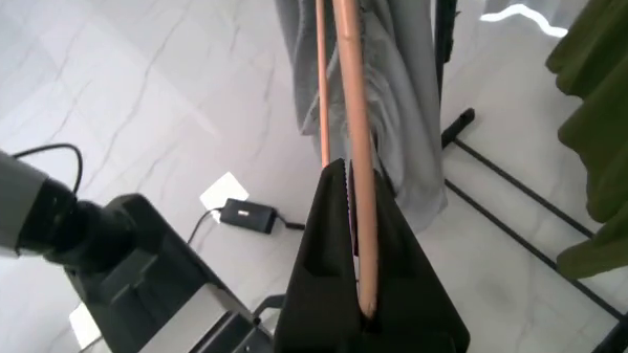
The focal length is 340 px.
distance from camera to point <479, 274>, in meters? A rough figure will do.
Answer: 1.02
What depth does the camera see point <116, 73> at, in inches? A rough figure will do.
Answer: 74
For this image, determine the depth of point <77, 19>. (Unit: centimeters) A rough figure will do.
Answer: 221
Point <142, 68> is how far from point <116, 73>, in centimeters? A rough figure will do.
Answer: 16
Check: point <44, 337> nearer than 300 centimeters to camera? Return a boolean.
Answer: true
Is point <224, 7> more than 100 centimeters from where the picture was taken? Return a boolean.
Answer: true
